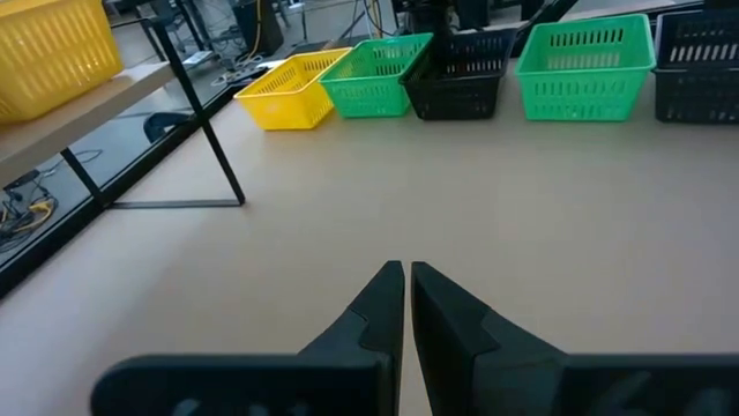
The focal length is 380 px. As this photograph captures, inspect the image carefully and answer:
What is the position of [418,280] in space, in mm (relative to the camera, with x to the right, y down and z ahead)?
(11, 16, 89)

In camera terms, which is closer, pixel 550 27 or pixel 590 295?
pixel 590 295

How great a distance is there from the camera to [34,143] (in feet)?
0.72

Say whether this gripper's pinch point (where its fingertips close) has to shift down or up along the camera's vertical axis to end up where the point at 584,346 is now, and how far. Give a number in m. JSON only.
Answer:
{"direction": "down", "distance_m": 0.056}

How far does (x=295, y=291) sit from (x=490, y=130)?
0.892ft

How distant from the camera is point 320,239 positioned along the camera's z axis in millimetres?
329

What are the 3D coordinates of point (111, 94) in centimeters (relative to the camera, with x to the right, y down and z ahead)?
(-19.4, -8.7, 27.4)

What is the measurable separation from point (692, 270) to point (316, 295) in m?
0.25

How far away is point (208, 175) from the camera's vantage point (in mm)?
478

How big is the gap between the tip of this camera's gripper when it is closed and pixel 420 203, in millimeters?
232

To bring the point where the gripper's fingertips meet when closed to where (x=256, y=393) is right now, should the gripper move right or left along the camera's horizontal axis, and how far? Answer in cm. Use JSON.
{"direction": "left", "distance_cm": 2.1}

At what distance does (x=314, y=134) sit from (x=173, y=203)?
19.3 cm

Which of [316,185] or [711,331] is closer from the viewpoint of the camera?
[711,331]

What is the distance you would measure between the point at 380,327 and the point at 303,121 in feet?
1.55

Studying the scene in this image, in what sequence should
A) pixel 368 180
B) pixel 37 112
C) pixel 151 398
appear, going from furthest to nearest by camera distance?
pixel 368 180
pixel 37 112
pixel 151 398

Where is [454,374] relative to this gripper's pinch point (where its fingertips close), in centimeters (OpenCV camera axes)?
(0.4, 1.0, -4.3)

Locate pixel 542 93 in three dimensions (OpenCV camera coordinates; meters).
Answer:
(0.172, -0.120, 0.377)

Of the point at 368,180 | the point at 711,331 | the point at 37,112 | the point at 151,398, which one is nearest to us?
the point at 151,398

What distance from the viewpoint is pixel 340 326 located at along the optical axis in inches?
2.59

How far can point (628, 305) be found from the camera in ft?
0.72

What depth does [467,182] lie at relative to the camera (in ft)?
1.14

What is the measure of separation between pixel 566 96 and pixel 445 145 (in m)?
0.13

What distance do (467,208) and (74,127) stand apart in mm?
292

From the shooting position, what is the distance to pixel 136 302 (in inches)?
12.52

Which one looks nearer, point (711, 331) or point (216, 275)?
point (711, 331)

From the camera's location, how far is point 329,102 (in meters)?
0.53

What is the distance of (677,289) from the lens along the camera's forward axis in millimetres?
221
